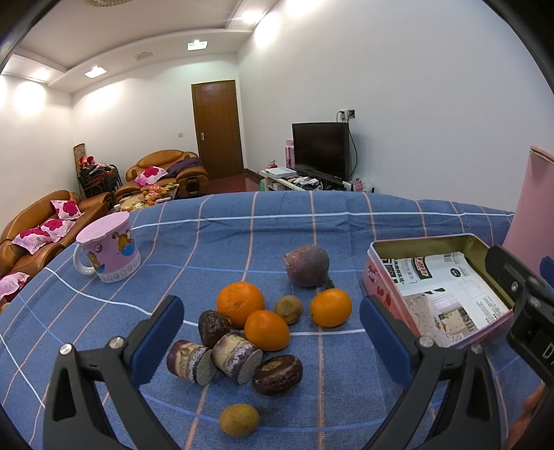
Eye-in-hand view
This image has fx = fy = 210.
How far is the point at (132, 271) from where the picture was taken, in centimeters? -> about 27.8 centimeters
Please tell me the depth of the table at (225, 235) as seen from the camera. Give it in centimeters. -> about 31.7 centimeters
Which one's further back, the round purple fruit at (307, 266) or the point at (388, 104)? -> the point at (388, 104)
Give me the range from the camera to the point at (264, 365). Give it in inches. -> about 5.4 inches
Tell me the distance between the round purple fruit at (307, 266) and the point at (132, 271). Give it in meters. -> about 0.263 meters
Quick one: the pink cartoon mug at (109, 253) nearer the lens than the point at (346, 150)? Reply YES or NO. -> YES
